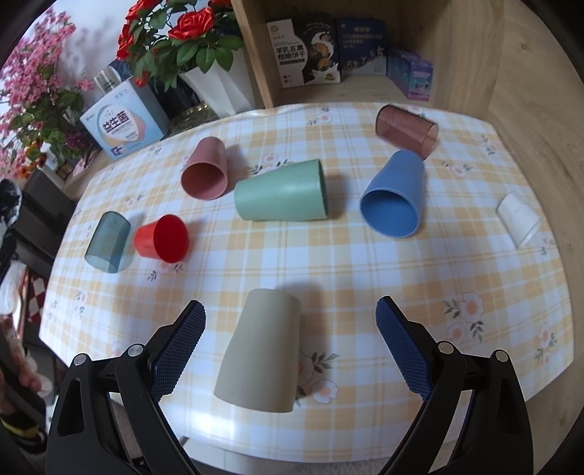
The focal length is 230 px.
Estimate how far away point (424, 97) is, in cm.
42.1
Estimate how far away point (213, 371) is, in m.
0.213
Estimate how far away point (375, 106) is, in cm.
39.3
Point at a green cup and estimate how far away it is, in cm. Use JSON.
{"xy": [281, 191], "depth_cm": 24.0}
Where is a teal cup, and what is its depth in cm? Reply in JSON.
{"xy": [108, 242], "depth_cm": 28.2}
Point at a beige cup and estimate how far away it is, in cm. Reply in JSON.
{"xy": [261, 351], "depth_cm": 16.1}
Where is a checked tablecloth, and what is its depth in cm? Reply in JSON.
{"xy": [329, 263], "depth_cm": 25.2}
